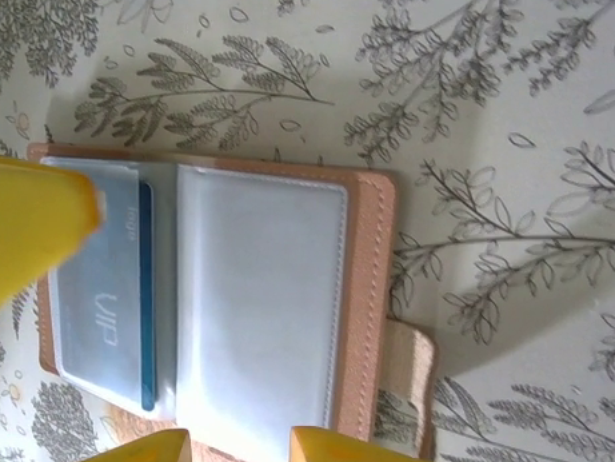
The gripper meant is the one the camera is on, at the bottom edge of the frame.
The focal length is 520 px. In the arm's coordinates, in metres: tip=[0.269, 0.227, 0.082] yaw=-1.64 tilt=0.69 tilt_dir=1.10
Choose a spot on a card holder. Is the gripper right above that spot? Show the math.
Card holder: pixel (274, 255)
Going straight down, the gripper lands at: (373, 351)
Error right in the image ≈ -0.029 m
Error up in the image ≈ 0.024 m
Image right, in the arm's axes = (cos(yaw), sin(yaw)) = (cos(-1.64), sin(-1.64)) = (-0.069, -0.998)
Image up, in the arm's axes = (-sin(yaw), cos(yaw)) = (0.998, -0.069)
Move = error right × image right + error up × image up = -0.029 × (-0.069, -0.998) + 0.024 × (0.998, -0.069) = (0.026, 0.027) m
New position = tip + move = (0.269, 0.227) + (0.026, 0.027) = (0.295, 0.254) m
Length of the move = √(0.026² + 0.027²) = 0.037 m
Lined up (within 0.02 m)? 0.037 ≥ 0.02, so no
